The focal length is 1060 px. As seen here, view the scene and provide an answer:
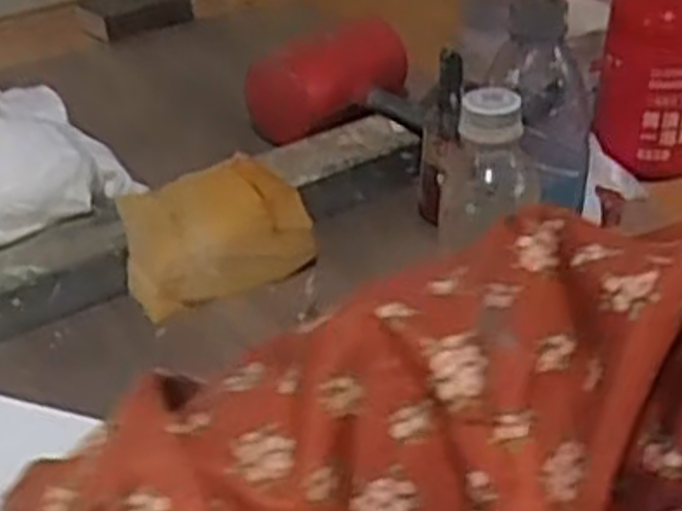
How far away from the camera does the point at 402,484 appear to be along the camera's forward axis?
262 mm

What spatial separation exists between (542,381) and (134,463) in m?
0.099

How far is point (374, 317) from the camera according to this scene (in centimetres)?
26.0

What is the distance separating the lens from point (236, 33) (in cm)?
103.4

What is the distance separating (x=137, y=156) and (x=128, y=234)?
0.209 meters

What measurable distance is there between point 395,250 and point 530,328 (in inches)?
20.50

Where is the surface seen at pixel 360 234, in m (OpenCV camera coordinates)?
(0.014, -0.015, 0.776)

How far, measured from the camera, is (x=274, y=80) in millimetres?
850

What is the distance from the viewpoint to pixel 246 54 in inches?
38.55

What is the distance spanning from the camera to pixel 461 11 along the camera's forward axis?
1062 millimetres

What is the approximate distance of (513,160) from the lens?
1.840 feet

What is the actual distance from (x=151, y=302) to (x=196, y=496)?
1.472 feet

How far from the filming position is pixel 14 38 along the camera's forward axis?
1.143m

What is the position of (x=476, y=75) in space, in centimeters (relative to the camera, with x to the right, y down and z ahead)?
(12.4, -16.4, 99.0)

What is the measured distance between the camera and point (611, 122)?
81.4cm

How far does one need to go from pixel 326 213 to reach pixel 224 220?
0.126 m

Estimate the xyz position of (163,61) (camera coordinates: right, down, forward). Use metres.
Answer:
(-0.161, -0.174, 0.967)

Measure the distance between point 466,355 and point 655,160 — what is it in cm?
61.9
